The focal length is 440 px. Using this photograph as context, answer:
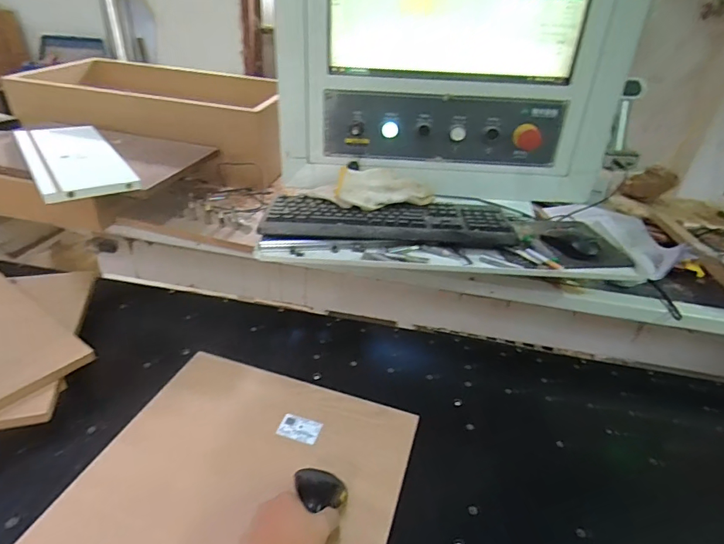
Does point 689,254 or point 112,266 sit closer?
point 689,254

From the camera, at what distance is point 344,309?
4.260ft

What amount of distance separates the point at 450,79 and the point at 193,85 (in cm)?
89.3

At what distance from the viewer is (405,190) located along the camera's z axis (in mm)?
827

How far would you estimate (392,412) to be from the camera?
706mm

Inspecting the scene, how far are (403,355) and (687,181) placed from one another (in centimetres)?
136.9

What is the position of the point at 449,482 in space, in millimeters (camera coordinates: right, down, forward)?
(137, 330, 696)

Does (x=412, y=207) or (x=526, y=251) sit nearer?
(x=526, y=251)

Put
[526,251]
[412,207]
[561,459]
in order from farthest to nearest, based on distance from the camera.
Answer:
1. [412,207]
2. [526,251]
3. [561,459]

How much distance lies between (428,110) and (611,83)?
32.8cm

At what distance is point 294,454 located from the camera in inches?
25.11

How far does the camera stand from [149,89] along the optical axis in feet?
4.501

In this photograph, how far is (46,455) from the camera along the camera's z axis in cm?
62.5

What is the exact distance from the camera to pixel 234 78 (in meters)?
1.368

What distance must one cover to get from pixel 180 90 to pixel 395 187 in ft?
3.053

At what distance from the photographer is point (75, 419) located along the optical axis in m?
0.675

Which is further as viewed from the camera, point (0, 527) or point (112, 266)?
point (112, 266)

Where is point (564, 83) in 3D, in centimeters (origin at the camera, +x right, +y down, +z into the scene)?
(37.3, -34.6, 81.7)

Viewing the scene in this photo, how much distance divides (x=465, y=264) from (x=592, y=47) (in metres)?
0.451

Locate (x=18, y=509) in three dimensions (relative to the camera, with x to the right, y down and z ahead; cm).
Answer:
(-43.5, 30.0, 56.2)

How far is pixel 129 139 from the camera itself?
1.052 metres

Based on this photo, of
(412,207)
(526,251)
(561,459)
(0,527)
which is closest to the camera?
(0,527)

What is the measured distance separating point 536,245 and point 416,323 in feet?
1.805
